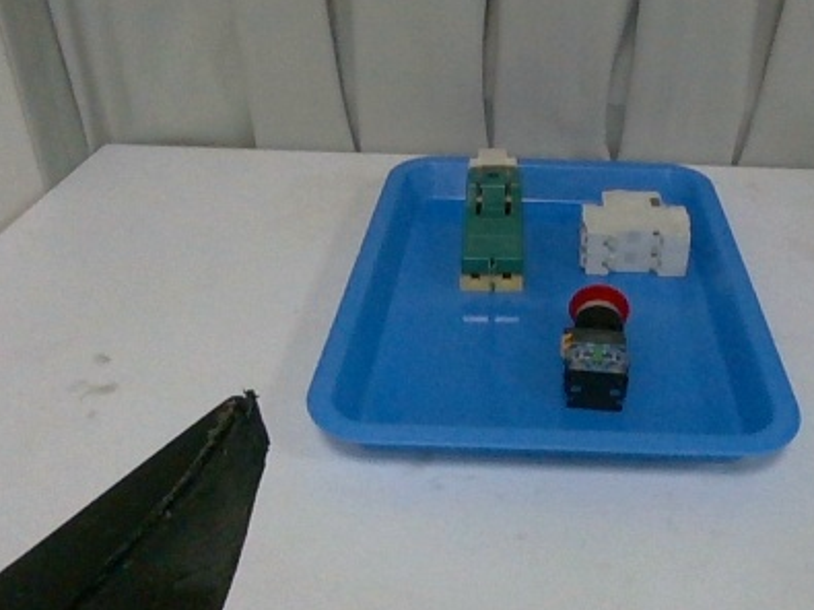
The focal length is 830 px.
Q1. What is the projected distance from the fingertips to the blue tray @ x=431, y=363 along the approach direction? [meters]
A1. 0.320 metres

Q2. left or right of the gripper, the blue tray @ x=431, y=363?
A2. Left

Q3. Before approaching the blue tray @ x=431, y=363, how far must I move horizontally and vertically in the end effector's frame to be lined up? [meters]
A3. Left by 0.057 metres / down by 0.254 metres

